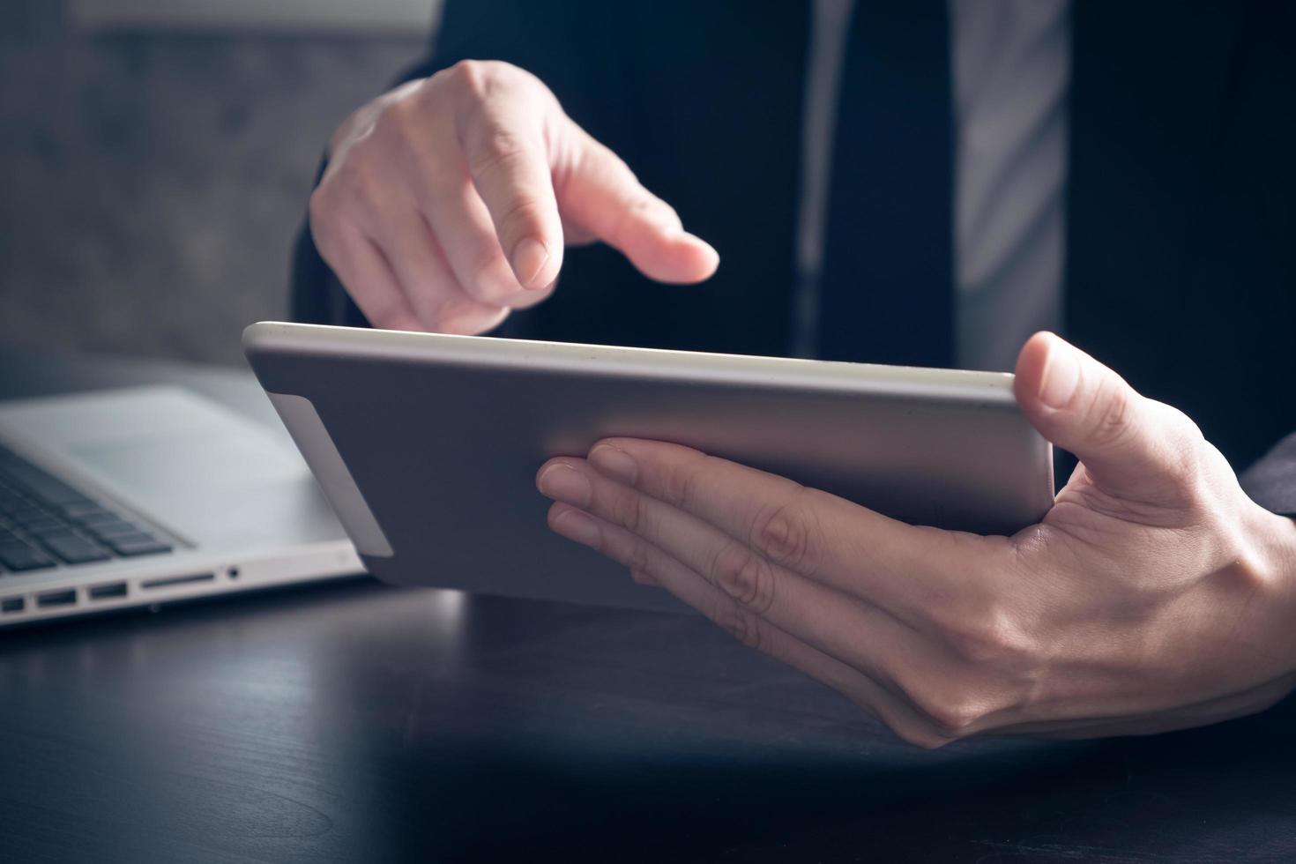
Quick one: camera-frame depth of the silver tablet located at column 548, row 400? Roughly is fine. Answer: Maybe 50 centimeters.
